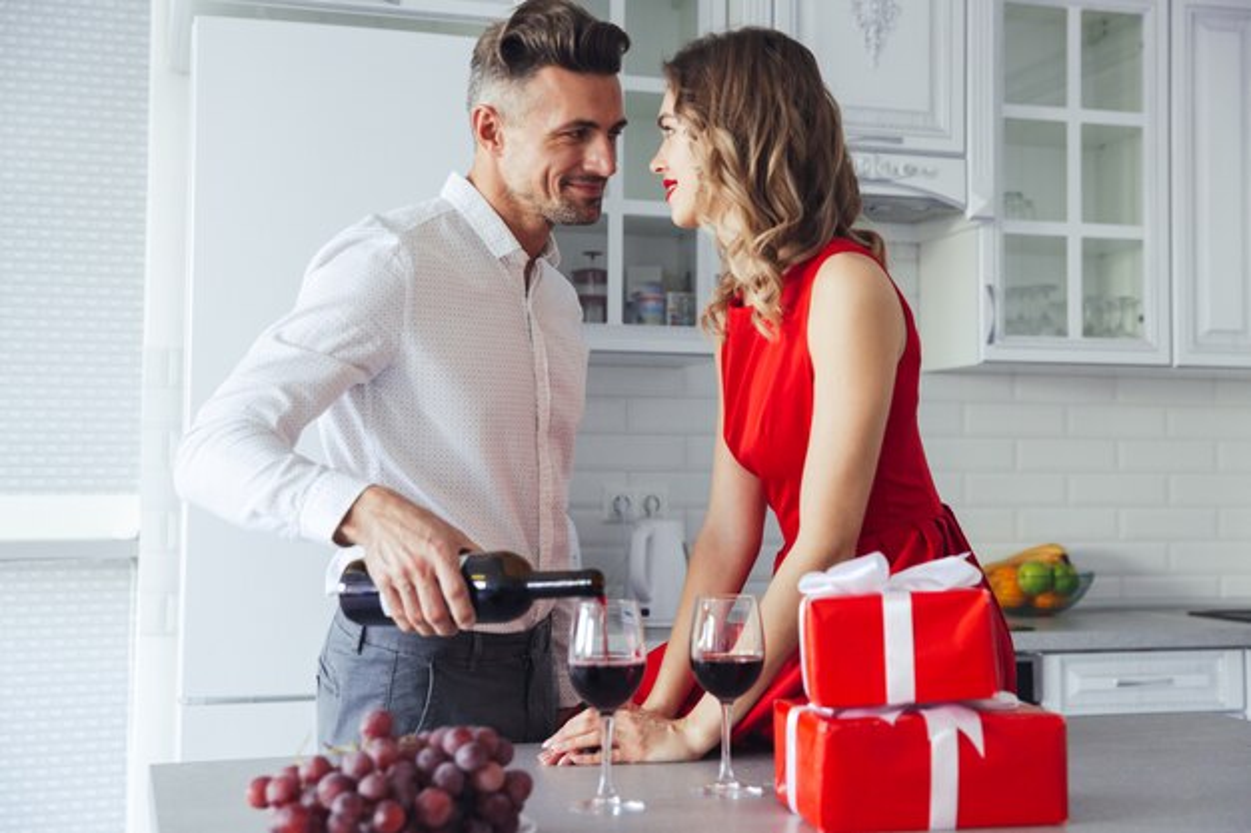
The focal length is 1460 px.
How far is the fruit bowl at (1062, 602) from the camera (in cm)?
363.5
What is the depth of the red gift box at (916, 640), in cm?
135.7
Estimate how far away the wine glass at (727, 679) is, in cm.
142.5
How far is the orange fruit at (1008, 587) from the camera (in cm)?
361.9
